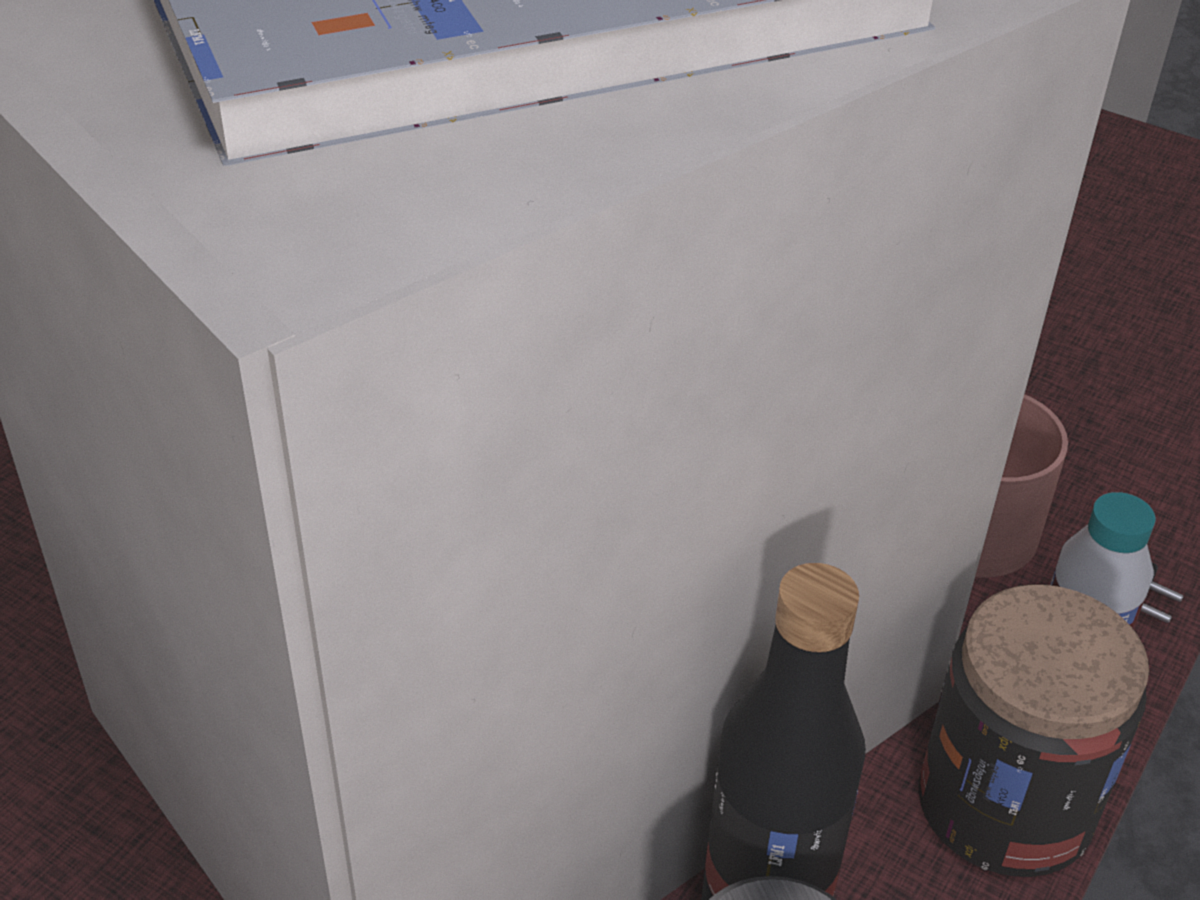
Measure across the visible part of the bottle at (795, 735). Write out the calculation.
Real size ≈ 5.8 cm
Endpoints: (723, 726), (864, 744)
Size in the image = √((864 − 723)² + (744 − 726)²) = 142 px
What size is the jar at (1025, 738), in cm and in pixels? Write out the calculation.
Real size ≈ 14.2 cm
Endpoints: (975, 864), (1083, 594)
Size in the image = √((1083 − 975)² + (864 − 594)²) = 291 px
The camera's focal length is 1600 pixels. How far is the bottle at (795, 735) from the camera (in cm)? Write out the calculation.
Distance = focal length × real size ÷ size in the image = 1600 × 5.8 ÷ 142 = 65.4 cm
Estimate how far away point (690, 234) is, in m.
0.494
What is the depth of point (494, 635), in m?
0.548
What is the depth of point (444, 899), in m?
0.630
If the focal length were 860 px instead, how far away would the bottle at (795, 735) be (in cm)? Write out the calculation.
Distance = focal length × real size ÷ size in the image = 860 × 5.8 ÷ 142 = 35.1 cm
